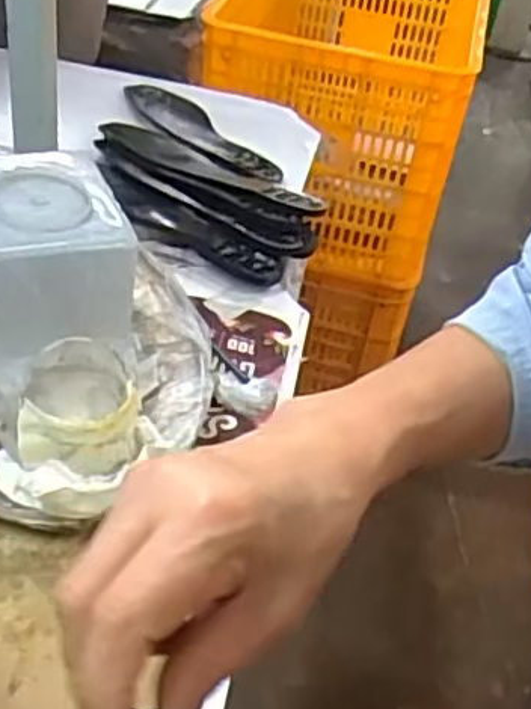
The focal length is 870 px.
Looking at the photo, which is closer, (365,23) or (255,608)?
(255,608)

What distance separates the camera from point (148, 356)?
0.619 metres

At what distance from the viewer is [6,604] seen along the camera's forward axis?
0.458m

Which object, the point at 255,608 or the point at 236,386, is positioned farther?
the point at 236,386

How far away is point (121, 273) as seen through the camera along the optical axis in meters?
0.536

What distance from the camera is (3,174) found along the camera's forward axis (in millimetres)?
549

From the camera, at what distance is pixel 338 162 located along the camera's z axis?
1.431 meters

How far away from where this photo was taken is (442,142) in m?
1.388

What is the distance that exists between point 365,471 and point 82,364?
29.8 cm

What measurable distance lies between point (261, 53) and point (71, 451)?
97.4 centimetres

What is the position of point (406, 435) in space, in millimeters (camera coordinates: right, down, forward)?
(53, 31, 332)

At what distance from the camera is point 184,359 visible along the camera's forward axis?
2.038 ft

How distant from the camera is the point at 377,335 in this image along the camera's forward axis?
165.1 centimetres

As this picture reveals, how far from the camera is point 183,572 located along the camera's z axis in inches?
9.73

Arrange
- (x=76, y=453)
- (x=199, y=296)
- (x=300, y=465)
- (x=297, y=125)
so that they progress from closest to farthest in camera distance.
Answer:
1. (x=300, y=465)
2. (x=76, y=453)
3. (x=199, y=296)
4. (x=297, y=125)

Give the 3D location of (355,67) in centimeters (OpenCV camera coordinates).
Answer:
(13.3, -42.7, 132.1)

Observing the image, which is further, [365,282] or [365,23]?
[365,23]

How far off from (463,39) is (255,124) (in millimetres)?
878

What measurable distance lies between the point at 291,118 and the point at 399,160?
38.5cm

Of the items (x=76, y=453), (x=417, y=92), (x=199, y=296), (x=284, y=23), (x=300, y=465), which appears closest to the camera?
(x=300, y=465)

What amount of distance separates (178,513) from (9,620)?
24.1cm

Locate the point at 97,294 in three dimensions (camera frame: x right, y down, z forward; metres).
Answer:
(-0.105, -0.037, 0.540)

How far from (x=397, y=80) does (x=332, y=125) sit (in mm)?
121
